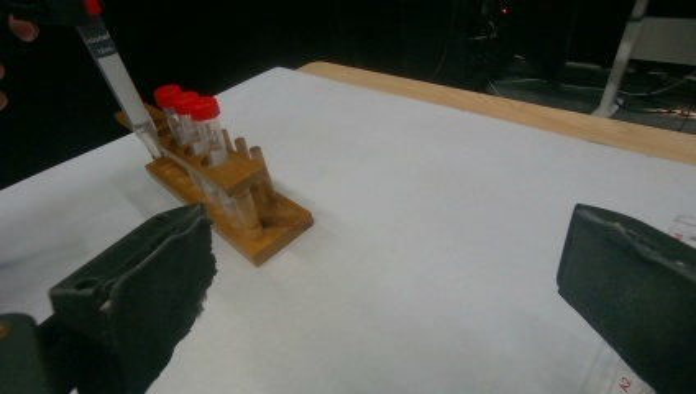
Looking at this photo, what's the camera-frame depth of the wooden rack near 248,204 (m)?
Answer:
0.285
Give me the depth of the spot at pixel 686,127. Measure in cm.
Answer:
137.4
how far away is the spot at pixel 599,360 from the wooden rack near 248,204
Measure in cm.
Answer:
25.6
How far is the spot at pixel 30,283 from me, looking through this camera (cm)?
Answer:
32.5
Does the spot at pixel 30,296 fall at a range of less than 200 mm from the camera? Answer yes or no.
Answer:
no
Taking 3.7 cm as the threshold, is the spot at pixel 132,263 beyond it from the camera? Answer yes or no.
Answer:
yes
